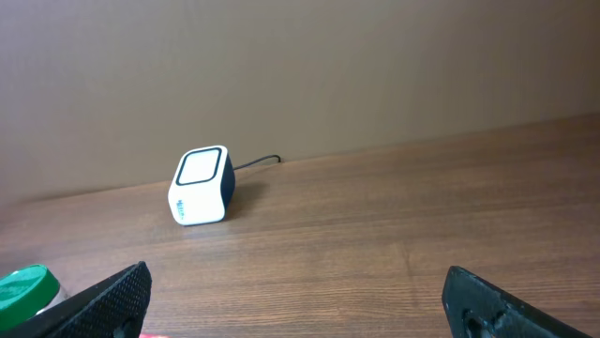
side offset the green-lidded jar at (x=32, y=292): Left 25.4 centimetres
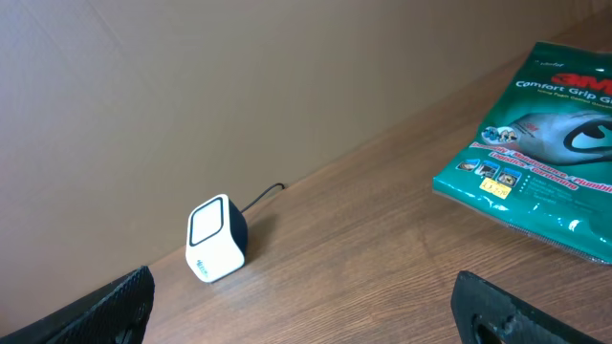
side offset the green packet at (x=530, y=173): Right 19.9 centimetres
